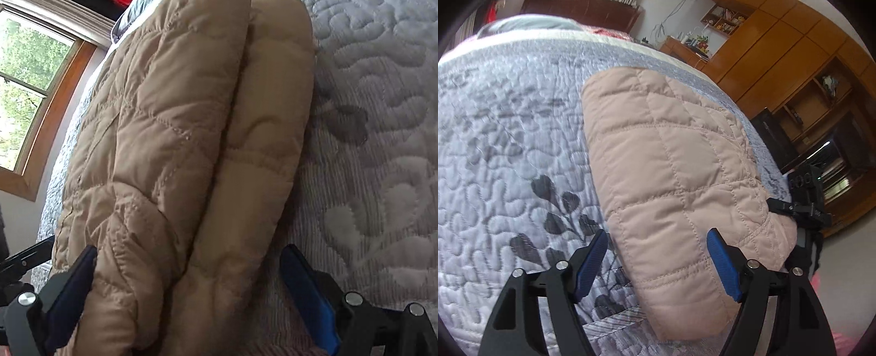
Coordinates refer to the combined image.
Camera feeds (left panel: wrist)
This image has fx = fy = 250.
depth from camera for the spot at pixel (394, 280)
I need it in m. 0.083
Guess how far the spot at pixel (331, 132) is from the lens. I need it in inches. 5.1
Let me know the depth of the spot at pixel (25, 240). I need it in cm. 117.3
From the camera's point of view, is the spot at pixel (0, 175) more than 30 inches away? Yes.
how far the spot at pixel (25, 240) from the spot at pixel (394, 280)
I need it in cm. 171.5
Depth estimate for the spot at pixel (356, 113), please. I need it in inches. 4.7
